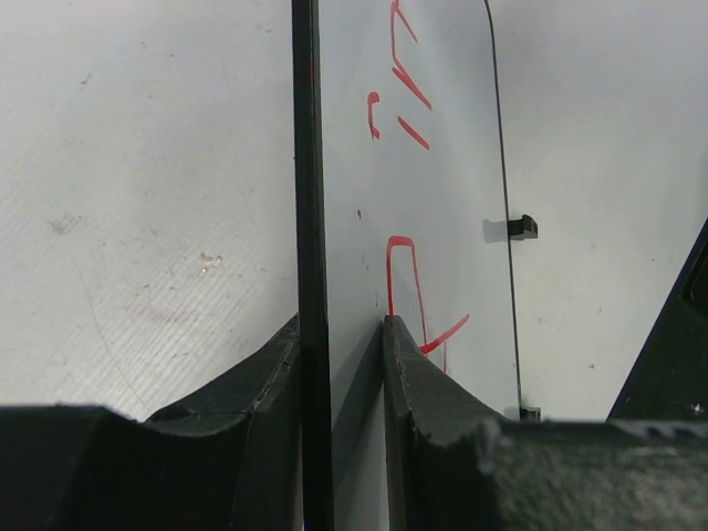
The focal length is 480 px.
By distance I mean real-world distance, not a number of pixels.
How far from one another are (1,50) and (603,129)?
19.14 inches

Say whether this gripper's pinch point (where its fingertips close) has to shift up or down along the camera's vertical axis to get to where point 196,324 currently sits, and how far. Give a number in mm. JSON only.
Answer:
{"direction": "down", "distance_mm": 22}

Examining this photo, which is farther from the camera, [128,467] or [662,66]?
[662,66]

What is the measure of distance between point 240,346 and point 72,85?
21.4 centimetres

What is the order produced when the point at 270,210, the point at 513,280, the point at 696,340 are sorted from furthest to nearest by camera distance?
1. the point at 696,340
2. the point at 513,280
3. the point at 270,210

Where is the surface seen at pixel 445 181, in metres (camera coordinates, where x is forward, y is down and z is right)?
(0.238, -0.042, 0.046)

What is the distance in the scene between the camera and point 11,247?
1.026 feet

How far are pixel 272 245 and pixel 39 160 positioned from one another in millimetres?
163

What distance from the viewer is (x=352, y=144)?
0.143 meters

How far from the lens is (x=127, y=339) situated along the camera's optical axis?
0.324 m

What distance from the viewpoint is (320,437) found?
0.115m

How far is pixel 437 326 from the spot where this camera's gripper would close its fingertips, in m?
0.067

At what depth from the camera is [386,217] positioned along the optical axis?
6.35 inches

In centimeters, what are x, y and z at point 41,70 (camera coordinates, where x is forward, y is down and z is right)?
(32.8, -13.3, -21.2)

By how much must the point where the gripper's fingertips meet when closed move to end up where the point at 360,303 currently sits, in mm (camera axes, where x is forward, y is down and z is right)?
(-12, -8, 4)

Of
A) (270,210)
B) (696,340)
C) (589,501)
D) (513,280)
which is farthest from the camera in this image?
(696,340)

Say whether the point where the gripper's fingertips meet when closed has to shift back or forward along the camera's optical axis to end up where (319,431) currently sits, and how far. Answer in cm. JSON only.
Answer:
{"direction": "back", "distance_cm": 3.5}

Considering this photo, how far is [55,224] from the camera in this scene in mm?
320

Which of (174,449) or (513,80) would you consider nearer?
(174,449)

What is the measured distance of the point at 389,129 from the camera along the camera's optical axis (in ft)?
0.565

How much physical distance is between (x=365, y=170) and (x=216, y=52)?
268 millimetres

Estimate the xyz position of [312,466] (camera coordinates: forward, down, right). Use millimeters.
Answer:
(114, 48, -10)

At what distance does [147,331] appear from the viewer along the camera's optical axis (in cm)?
32.7

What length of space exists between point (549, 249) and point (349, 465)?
1.138 feet

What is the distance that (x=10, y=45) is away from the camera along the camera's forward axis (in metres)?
0.325

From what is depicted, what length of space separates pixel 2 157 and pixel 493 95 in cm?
37.2

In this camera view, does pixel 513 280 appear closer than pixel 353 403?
No
